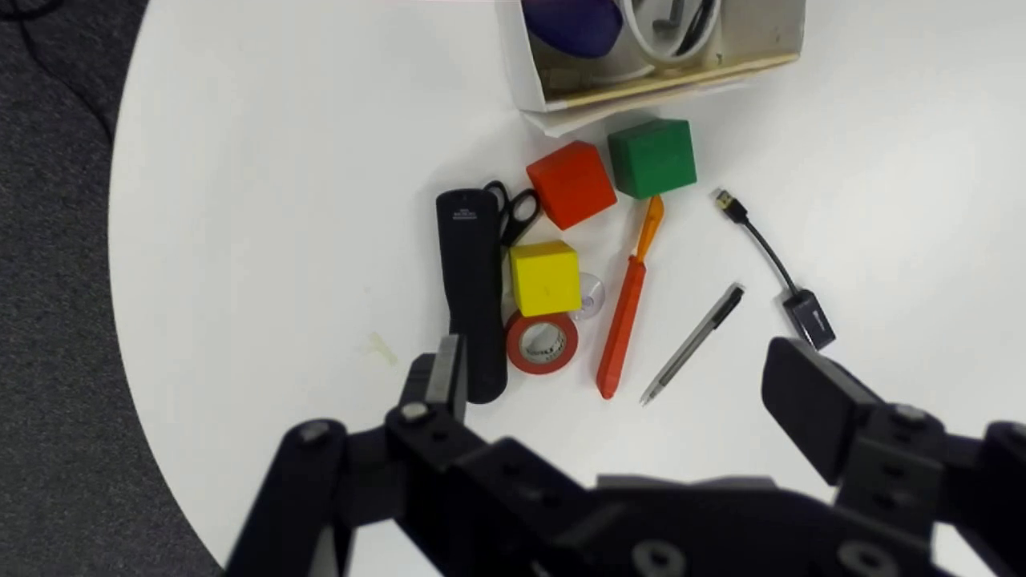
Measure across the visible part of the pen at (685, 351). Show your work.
Real size: about 14.9 cm
Endpoints: (642, 404), (741, 285)
Apparent size = sqrt((741 - 642)^2 + (404 - 285)^2) = 155 px
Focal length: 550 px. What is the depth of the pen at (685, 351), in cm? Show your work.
Distance = focal length * real size / apparent size = 550 * 14.9 / 155 = 52.9 cm
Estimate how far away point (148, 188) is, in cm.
42.1
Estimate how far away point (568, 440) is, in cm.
55.1
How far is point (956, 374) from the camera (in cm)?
59.0
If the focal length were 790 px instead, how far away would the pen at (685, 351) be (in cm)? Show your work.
Distance = focal length * real size / apparent size = 790 * 14.9 / 155 = 75.9 cm
